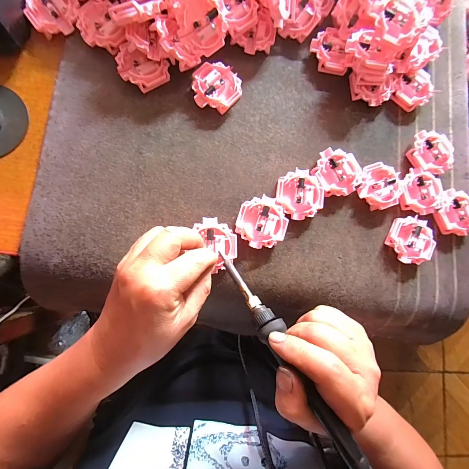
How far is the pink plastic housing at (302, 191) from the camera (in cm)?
28.1
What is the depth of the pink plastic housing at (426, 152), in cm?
31.3
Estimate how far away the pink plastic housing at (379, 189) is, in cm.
29.5
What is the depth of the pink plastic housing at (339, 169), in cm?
29.0
